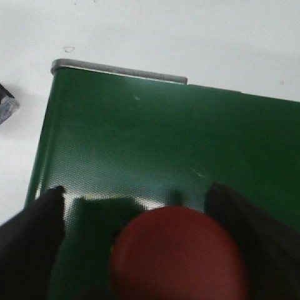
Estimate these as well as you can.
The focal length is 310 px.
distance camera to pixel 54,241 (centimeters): 11.0
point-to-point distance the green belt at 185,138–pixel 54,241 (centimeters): 9.1
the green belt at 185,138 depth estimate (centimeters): 17.3
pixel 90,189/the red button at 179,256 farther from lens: pixel 90,189
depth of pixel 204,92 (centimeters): 17.9
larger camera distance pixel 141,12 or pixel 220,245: pixel 141,12
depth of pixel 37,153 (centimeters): 16.8
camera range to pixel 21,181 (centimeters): 22.7
